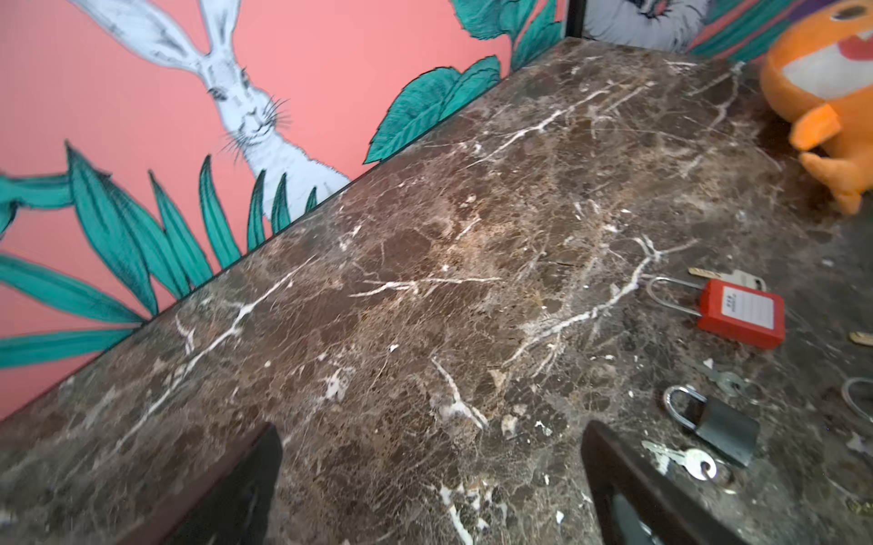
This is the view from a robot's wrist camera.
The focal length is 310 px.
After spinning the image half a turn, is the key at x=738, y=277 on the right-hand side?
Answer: No
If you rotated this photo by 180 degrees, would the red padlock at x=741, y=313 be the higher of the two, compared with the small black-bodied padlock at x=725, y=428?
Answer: No
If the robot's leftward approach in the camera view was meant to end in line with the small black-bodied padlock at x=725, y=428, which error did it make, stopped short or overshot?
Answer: Overshot
